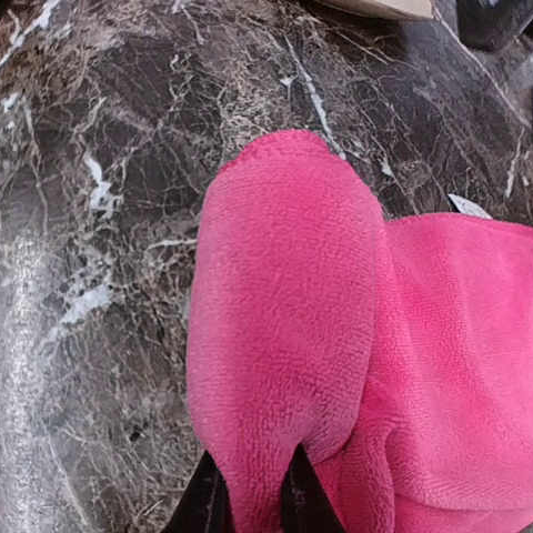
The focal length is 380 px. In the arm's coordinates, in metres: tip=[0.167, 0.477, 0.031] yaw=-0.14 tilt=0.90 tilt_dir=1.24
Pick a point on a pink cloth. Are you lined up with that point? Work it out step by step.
Pink cloth: pixel (399, 347)
Going straight down, the gripper lands at: (237, 456)
Offset right in the picture ≈ 0.049 m
Offset up in the picture ≈ 0.033 m
Picture right, in the arm's axes = (cos(yaw), sin(yaw)) = (cos(-0.14), sin(-0.14)) = (0.990, -0.140)
Picture up, in the arm's axes = (-sin(yaw), cos(yaw)) = (0.140, 0.990)
Move = offset right * picture right + offset up * picture up = 0.049 * (0.990, -0.140) + 0.033 * (0.140, 0.990) = (0.053, 0.026) m
New position = tip + move = (0.167, 0.477) + (0.053, 0.026) = (0.220, 0.503) m
Distance to move = sqrt(0.053^2 + 0.026^2) = 0.059 m
Lined up (within 0.02 m)? 0.059 >= 0.02, so no
